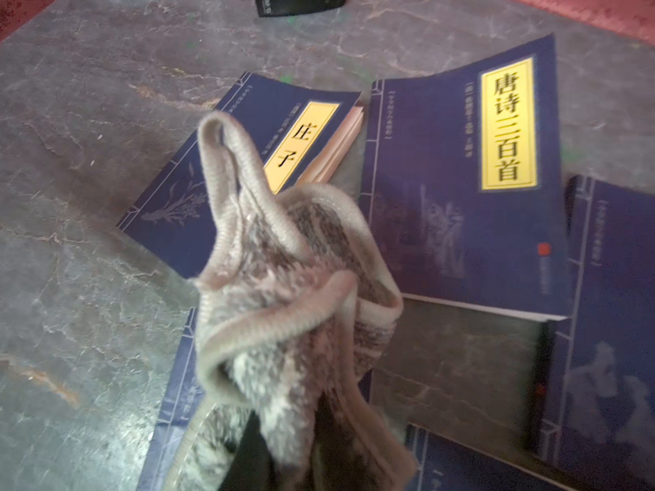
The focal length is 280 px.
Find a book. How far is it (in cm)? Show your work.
Location: (459, 201)
Endpoints: (454, 70), (467, 307)
Apparent size = √((467 − 454)² + (307 − 70)²) = 237 px
Real size ≈ 18.4 cm
Depth = focal length × real size / apparent size = 280 × 18.4 / 237 = 21.7 cm
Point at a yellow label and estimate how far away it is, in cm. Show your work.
Location: (509, 166)
Endpoints: (504, 67), (509, 188)
Apparent size = √((509 − 504)² + (188 − 67)²) = 121 px
Real size ≈ 9.1 cm
Depth = focal length × real size / apparent size = 280 × 9.1 / 121 = 21.1 cm
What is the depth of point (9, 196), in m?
0.265
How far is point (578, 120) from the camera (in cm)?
23.1
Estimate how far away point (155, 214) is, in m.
0.230
